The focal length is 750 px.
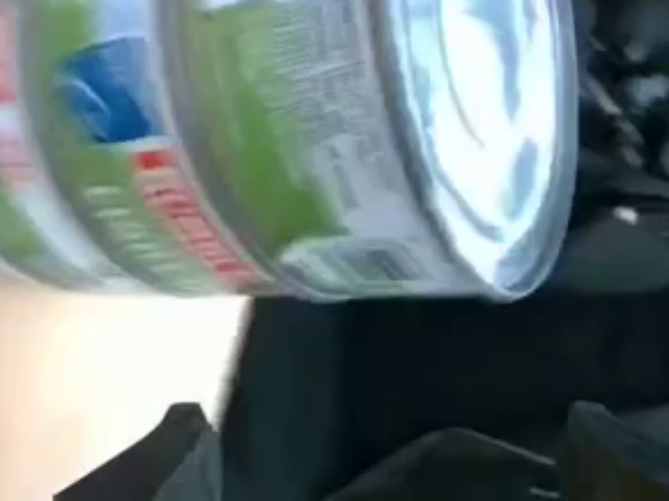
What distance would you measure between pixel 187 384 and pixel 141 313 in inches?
1.32

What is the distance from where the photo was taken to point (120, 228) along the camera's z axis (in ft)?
0.414

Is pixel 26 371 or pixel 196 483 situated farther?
pixel 26 371

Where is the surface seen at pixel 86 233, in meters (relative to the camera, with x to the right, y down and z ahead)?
(-0.044, -0.003, 0.131)

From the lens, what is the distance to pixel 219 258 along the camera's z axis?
4.82 inches

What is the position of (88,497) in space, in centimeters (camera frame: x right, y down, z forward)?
(-2.5, 2.5, 7.2)

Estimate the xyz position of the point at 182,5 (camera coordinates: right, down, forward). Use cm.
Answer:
(-2.1, -3.3, 10.3)

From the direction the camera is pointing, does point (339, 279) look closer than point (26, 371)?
Yes

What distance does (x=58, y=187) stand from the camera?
0.126m

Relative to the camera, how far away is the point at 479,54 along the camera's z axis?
10.8 cm

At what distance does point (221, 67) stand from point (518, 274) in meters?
0.057

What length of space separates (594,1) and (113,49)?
1.283 ft

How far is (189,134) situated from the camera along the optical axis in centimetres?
10.7

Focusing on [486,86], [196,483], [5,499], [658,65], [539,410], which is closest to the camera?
[196,483]

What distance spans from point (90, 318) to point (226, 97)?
0.134 m

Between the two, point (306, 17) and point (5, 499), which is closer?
point (306, 17)

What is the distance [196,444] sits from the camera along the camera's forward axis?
0.088 m

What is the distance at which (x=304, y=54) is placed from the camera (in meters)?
0.095

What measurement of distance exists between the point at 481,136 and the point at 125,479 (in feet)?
0.222

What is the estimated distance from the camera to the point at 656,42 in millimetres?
434

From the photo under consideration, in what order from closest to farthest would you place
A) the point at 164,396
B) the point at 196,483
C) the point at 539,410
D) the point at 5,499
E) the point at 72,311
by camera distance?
the point at 196,483 < the point at 5,499 < the point at 72,311 < the point at 164,396 < the point at 539,410

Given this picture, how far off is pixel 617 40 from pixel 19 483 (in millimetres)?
393

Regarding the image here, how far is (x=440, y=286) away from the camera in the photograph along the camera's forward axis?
0.115m
